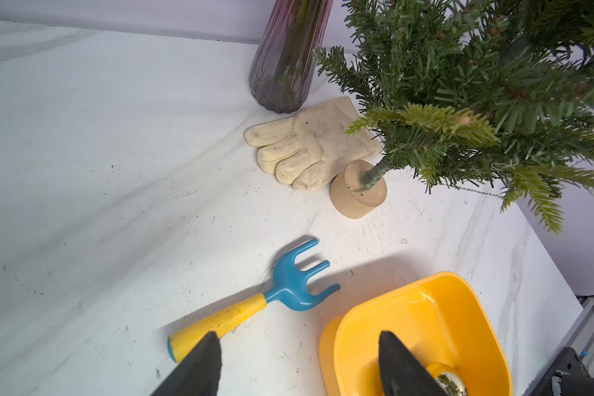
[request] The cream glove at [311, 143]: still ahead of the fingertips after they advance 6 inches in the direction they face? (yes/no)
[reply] Yes
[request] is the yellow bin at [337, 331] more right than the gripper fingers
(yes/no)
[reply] Yes
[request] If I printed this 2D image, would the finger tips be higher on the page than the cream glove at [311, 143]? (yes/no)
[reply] No.
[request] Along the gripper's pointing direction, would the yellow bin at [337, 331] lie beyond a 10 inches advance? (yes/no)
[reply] No
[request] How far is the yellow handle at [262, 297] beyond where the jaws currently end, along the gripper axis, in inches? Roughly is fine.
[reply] Depth-wise, along the approach, the yellow handle at [262, 297] lies in front of the fingers by 6 inches.
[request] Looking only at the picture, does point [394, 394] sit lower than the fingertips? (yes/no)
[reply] Yes.
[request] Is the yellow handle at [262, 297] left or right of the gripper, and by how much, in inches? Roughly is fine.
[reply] The lateral move that lines the hand up with the yellow handle at [262, 297] is 2 inches to the left.
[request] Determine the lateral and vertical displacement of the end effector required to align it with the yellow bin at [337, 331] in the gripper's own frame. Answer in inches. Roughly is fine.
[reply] The sideways and vertical offset from the gripper's axis to the yellow bin at [337, 331] is 1 inch to the right and 5 inches down.
